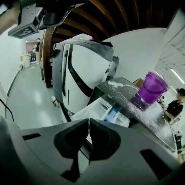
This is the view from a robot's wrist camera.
Input: Which is nearer in depth, the spot at pixel [111, 82] or the spot at pixel [72, 106]? Reply in plain English.
Output: The spot at pixel [111, 82] is nearer the lens.
Input: Which is nearer in depth, the spot at pixel [54, 49] or the spot at pixel [56, 110]? Reply in plain English.
Output: The spot at pixel [54, 49] is nearer the lens.
Input: Which is nearer in depth, the spot at pixel [72, 60] or the spot at pixel [89, 42]? Reply in plain English.
Output: The spot at pixel [89, 42] is nearer the lens.
Input: What's the camera depth reading for the spot at pixel [52, 101]? Reply in plain English.
Output: The camera is 104.7 centimeters from the spot at pixel [52, 101].
Input: dist the spot at pixel [52, 101] to the spot at pixel [72, 60]? Reply in plain English.
Output: Close to 107.7 centimeters.
Input: How far is it from the spot at pixel [89, 42] over to the spot at pixel [72, 106]? Reply in plain English.
Output: Close to 68.9 centimeters.
